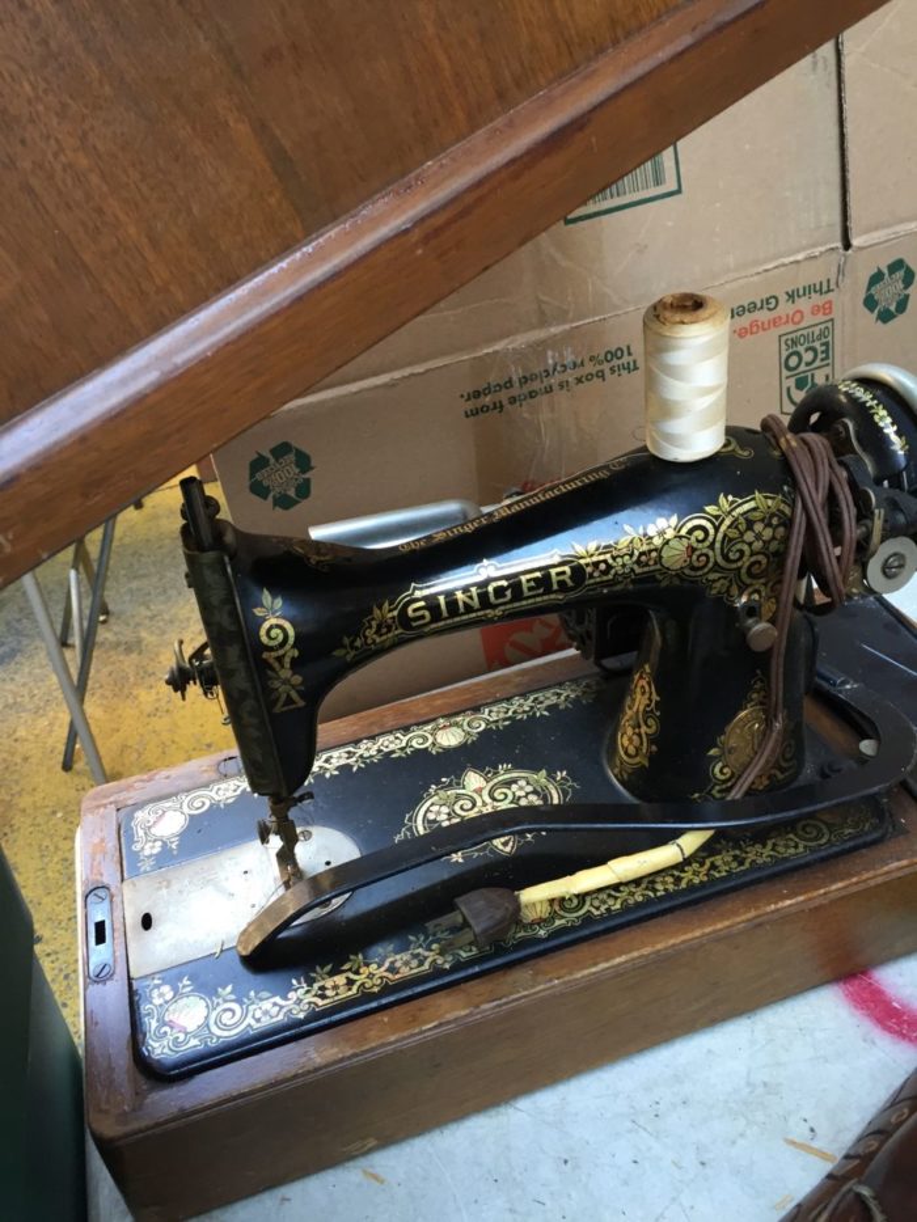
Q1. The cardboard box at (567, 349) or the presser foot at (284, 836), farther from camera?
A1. the cardboard box

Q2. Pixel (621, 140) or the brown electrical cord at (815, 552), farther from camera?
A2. the brown electrical cord at (815, 552)

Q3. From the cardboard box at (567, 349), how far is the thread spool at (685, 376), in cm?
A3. roughly 23.2 cm

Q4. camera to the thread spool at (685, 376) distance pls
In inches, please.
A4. roughly 27.3 in

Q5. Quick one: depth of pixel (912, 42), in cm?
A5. roughly 89.4 cm

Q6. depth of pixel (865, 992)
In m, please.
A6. roughly 0.798 m

